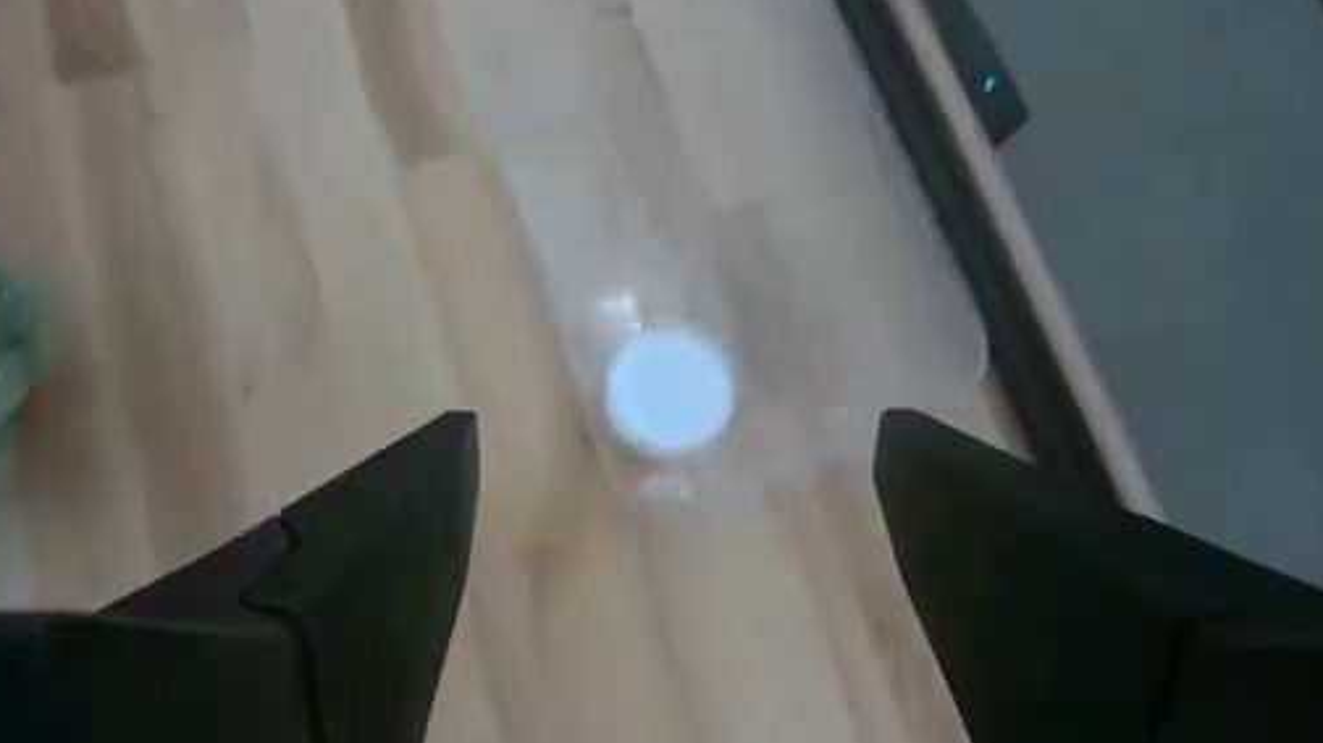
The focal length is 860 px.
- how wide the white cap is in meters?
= 0.045
